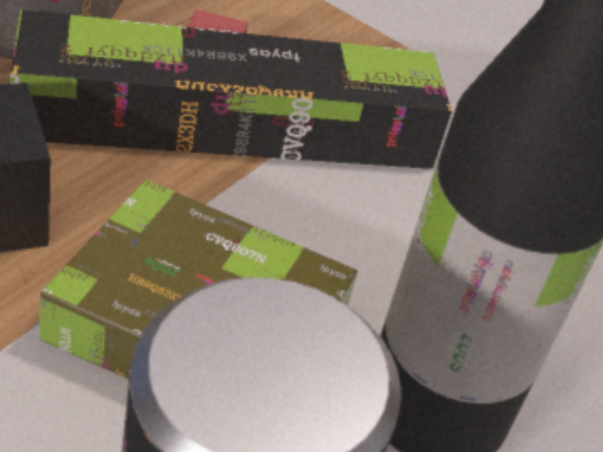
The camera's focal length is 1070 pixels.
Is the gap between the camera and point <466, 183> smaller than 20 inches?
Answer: yes
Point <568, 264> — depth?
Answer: about 12.8 inches
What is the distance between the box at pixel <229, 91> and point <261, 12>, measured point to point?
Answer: about 5.2 inches
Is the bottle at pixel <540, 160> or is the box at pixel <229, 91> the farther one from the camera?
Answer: the box
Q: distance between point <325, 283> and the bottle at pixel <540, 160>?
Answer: about 5.4 inches
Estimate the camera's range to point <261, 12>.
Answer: about 23.4 inches
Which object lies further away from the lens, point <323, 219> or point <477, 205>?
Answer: point <323, 219>
